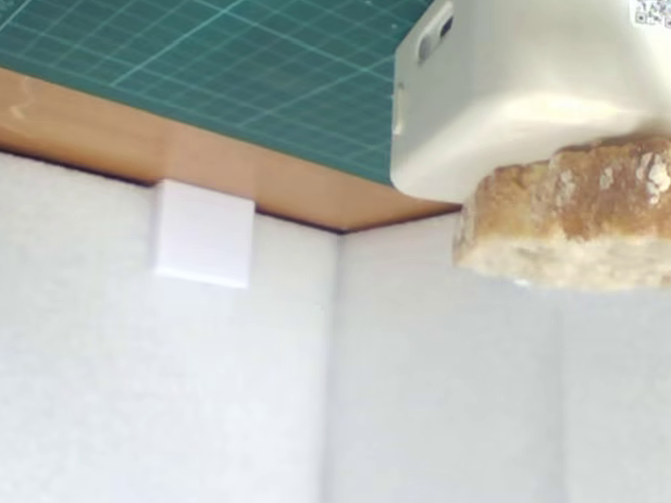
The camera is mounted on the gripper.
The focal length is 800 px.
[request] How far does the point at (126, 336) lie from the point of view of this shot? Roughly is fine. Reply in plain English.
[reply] 57 centimetres.
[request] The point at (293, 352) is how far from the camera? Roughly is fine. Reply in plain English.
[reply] Depth: 66 centimetres.
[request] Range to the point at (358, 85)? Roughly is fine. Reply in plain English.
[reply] The point at (358, 85) sits about 39 centimetres away.
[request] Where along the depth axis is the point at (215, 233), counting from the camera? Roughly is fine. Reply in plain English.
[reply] About 61 centimetres from the camera.
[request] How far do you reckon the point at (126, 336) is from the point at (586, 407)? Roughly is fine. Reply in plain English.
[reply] My estimate is 31 centimetres.
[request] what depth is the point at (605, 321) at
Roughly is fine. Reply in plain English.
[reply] 49 centimetres.
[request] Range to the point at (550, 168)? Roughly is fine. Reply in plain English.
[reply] Estimated at 29 centimetres.
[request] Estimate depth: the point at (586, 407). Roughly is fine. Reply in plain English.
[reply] Maybe 49 centimetres.
